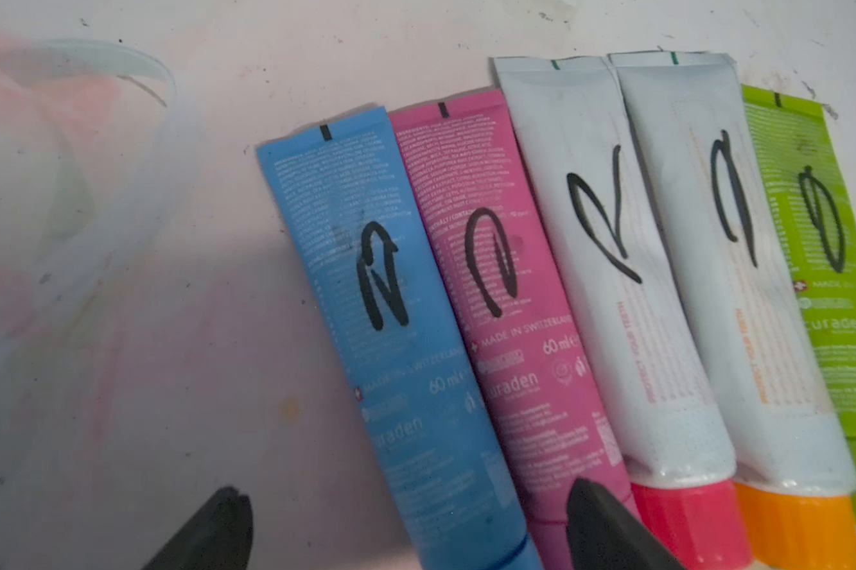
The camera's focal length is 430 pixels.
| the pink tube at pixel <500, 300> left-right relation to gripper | right |
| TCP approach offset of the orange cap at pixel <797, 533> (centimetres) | 0.9 |
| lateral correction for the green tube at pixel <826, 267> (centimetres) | 14.2 to the right |
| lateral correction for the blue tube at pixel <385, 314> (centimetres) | 0.7 to the left |
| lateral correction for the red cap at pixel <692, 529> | right |
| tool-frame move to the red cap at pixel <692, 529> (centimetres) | 7.3 to the right, 2.3 down, 0.6 forward |
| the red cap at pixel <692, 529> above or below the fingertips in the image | below |
